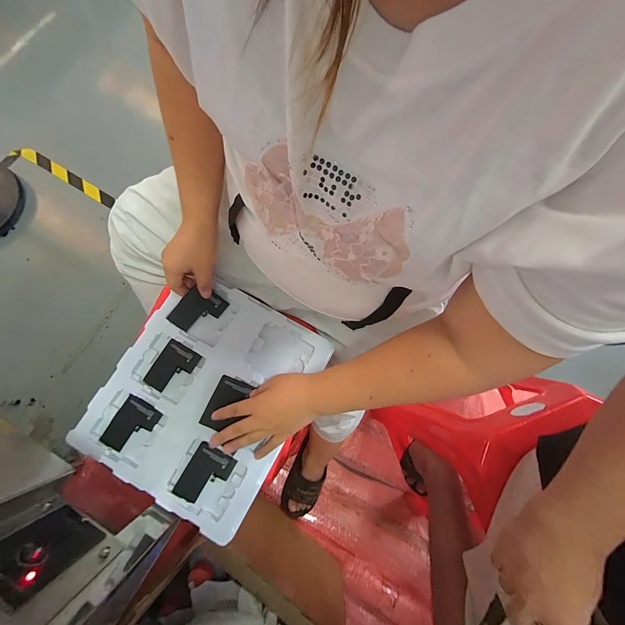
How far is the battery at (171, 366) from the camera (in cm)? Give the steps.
Edge pixels: (187, 347), (156, 390)
Actual span: about 8.3 cm
Span in the image = sqrt((187 - 156)^2 + (390 - 347)^2) = 53 px
Focal length: about 270 px
Distance from the camera = focal length * actual span / span in the image = 270 * 8.3 / 53 = 42.3 cm
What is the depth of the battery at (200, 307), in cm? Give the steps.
Edge pixels: (214, 290), (181, 329)
Actual span: about 8.3 cm
Span in the image = sqrt((214 - 181)^2 + (329 - 290)^2) = 51 px
Distance from the camera = focal length * actual span / span in the image = 270 * 8.3 / 51 = 43.9 cm
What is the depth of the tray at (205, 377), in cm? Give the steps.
Edge pixels: (282, 313), (155, 503)
Actual span: about 35.0 cm
Span in the image = sqrt((282 - 155)^2 + (503 - 313)^2) = 229 px
Distance from the camera = focal length * actual span / span in the image = 270 * 35.0 / 229 = 41.3 cm
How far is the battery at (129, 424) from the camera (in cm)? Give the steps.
Edge pixels: (148, 402), (114, 450)
Actual span: about 8.8 cm
Span in the image = sqrt((148 - 114)^2 + (450 - 402)^2) = 59 px
Distance from the camera = focal length * actual span / span in the image = 270 * 8.8 / 59 = 40.3 cm
